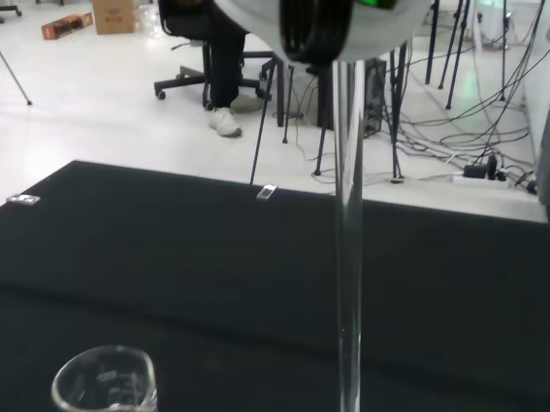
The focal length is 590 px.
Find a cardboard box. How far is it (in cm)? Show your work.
Position in the image: (114, 15)
Edge pixels: (94, 17), (135, 17)
Span in pixels = 135 - 94 = 41 px
Real span ~ 33.4 cm
Depth = focal length * real span / span in pixels = 590 * 33.4 / 41 = 480.6 cm
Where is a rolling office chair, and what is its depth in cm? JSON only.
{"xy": [192, 81], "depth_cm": 374.2}
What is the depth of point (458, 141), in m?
3.07
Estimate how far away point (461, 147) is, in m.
3.00
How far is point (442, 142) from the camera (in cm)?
305.9
